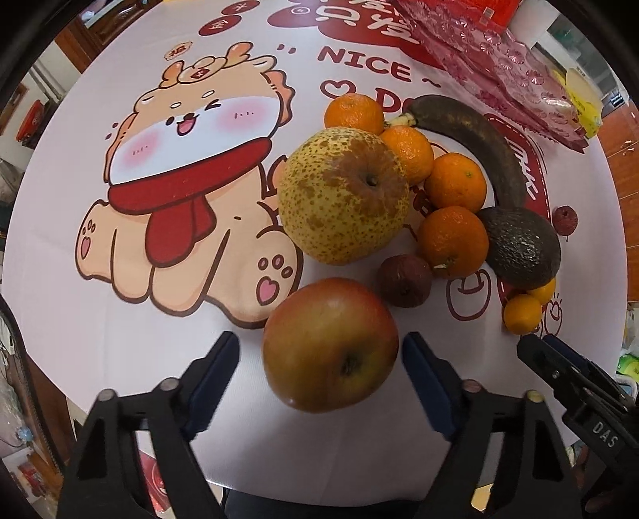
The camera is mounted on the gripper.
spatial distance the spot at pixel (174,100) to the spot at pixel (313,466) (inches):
12.8
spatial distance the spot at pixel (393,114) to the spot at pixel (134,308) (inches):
9.8
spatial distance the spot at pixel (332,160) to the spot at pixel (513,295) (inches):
7.1
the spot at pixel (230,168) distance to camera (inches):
6.0
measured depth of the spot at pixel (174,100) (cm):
15.6
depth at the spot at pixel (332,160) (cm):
9.4
